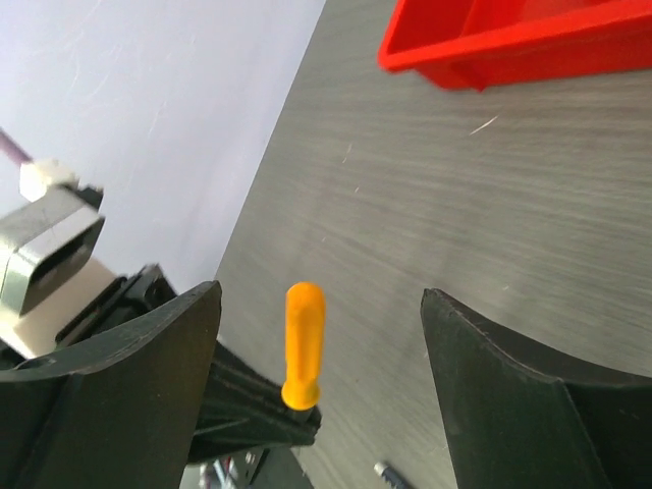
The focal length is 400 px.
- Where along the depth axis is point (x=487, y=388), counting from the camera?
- 0.087 m
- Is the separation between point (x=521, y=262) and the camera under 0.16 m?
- no
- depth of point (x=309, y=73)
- 0.627 m
